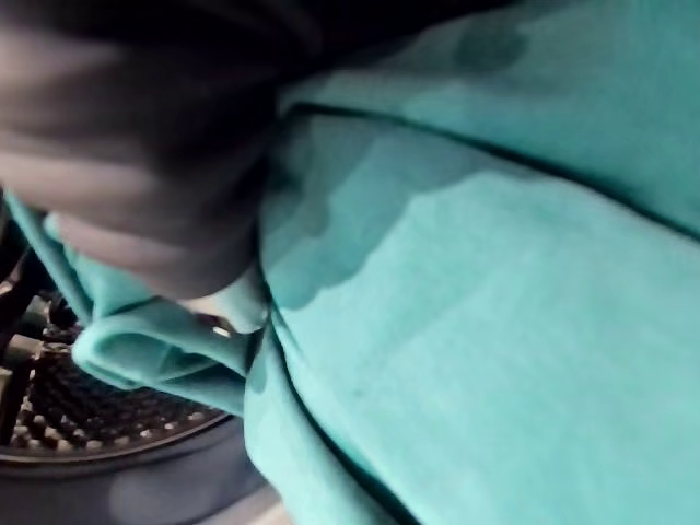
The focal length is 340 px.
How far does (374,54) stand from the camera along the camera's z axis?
6.8 centimetres

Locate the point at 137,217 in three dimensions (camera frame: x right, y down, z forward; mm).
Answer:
(-42, -13, 71)

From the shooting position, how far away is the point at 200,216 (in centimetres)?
7.6

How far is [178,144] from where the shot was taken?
0.211 ft

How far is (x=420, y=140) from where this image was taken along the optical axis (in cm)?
6.5

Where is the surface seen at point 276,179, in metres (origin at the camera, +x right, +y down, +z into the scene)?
(-0.016, -0.024, 0.082)

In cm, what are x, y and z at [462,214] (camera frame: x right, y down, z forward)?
(2.2, -1.2, 6.2)

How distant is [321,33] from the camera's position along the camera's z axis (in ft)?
0.221

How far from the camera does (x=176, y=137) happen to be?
0.207 feet

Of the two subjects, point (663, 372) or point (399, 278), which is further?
point (399, 278)

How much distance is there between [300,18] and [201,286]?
0.201 feet

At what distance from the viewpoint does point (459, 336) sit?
2.51 inches

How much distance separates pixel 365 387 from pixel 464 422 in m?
0.021

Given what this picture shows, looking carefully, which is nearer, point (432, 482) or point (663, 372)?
point (663, 372)

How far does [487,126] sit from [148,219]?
0.225 feet

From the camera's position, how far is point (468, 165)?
61 mm

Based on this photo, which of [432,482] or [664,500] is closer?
[664,500]

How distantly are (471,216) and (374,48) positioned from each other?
0.128ft

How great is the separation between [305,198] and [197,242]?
0.027 metres

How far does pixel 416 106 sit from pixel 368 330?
1.78 inches

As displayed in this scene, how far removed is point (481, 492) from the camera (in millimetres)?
60
